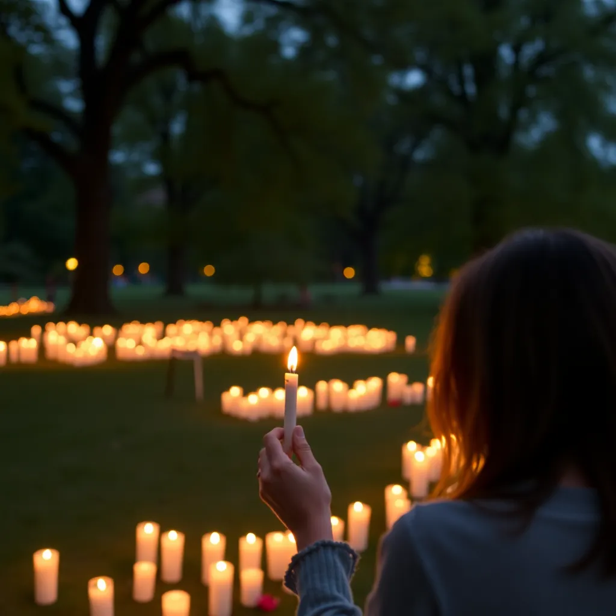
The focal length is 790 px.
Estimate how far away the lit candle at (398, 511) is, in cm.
426.2
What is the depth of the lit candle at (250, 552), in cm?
355.7
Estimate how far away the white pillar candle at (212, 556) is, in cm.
360.7
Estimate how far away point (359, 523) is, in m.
4.07
